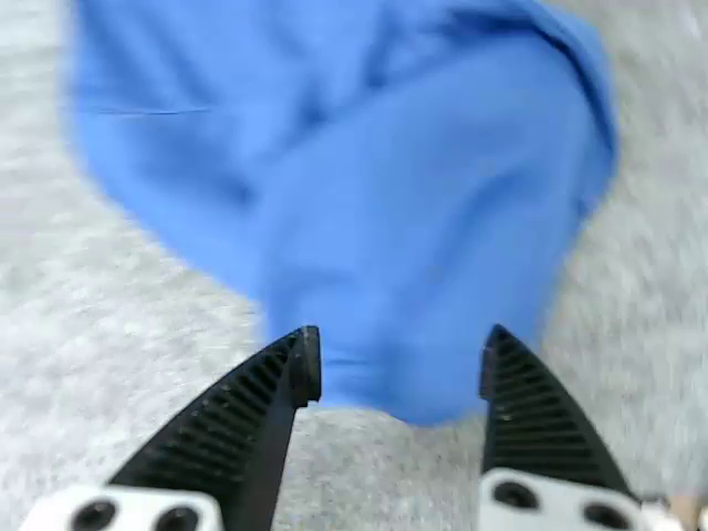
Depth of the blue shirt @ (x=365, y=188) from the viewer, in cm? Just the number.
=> 21.4
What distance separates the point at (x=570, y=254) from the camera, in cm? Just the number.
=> 23.1
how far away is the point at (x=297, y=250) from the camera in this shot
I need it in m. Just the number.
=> 0.216
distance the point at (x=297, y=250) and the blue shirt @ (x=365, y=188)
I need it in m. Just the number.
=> 0.040
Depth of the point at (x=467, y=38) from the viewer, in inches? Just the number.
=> 8.2
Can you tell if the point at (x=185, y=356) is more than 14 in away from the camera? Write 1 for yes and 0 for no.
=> 0
